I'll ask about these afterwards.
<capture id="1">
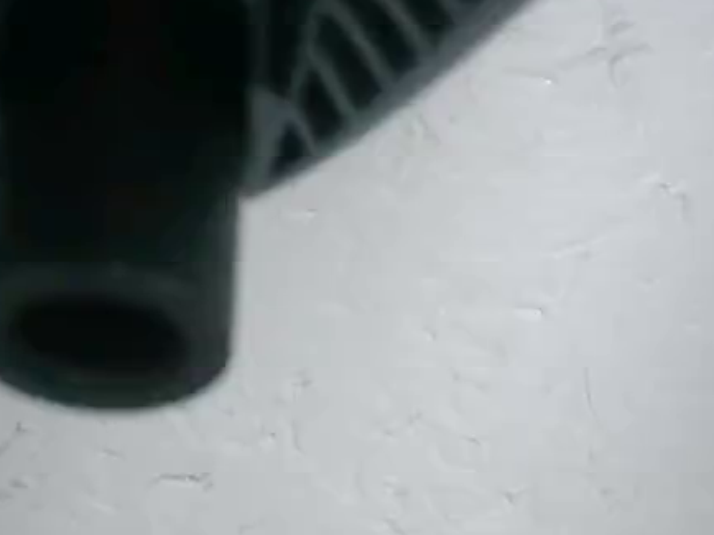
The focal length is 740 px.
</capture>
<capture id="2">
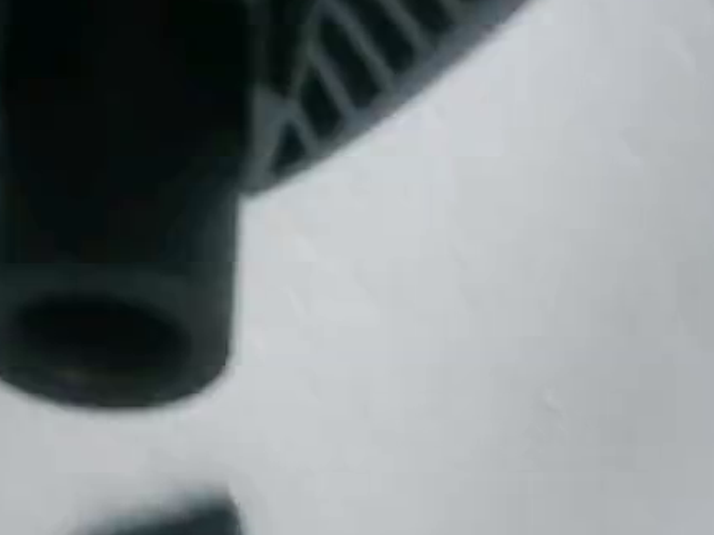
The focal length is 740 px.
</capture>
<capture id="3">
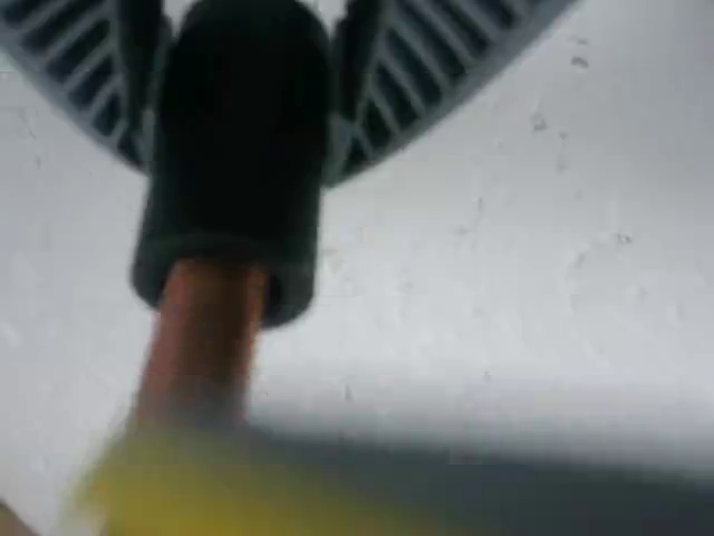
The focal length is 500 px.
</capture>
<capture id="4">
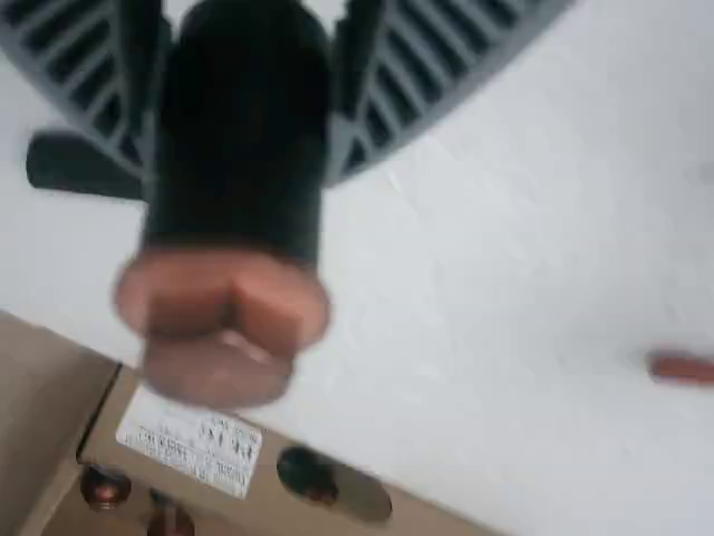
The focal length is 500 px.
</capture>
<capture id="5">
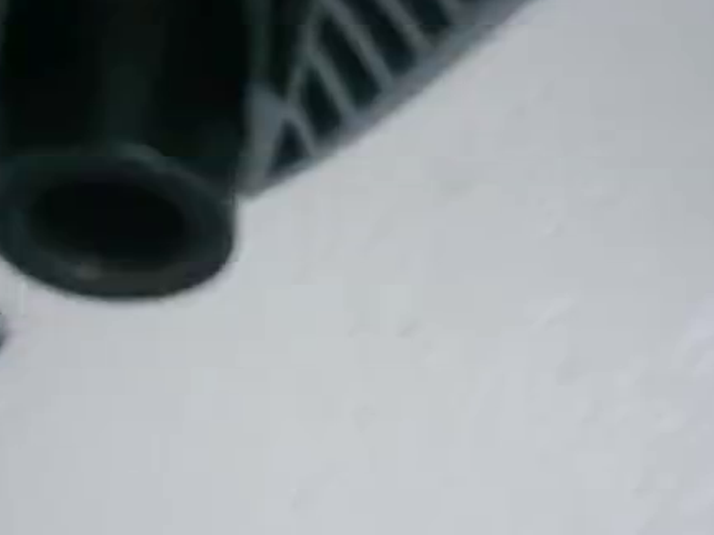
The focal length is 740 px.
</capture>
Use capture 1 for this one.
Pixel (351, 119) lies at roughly 6.8 centimetres from the camera.
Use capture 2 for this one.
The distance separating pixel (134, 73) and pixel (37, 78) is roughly 0.9 centimetres.
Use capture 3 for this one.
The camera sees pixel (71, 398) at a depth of 24.1 centimetres.
